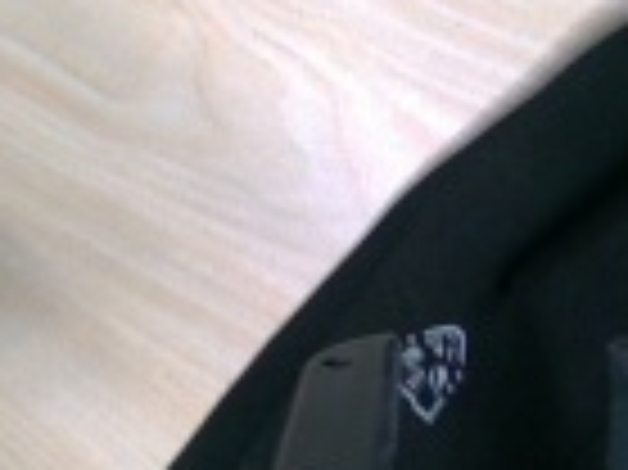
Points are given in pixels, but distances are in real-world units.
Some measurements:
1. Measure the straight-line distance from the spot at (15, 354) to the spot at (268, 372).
Around 6.6 centimetres.
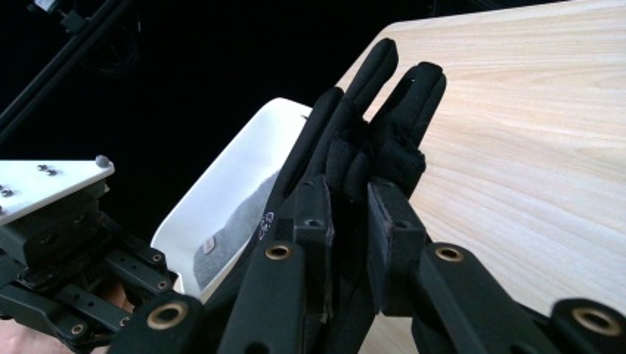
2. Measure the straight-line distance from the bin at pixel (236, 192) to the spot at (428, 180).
Around 28.1 centimetres.
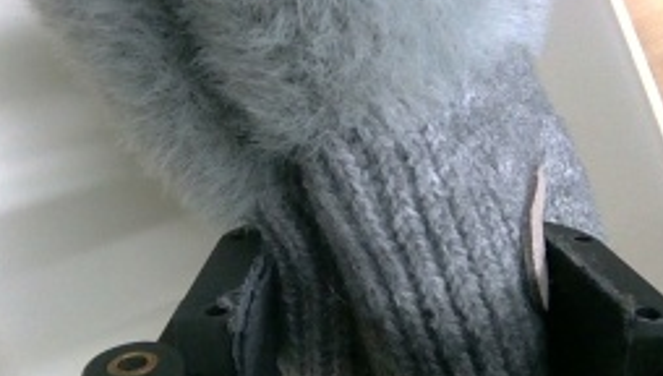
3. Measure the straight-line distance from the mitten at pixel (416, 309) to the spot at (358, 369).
Around 1.7 centimetres.
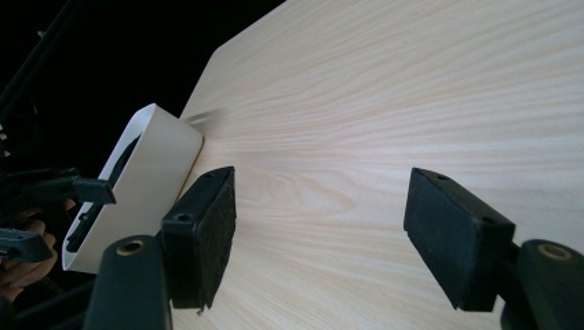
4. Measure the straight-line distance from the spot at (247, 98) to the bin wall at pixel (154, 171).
Around 18.0 centimetres.
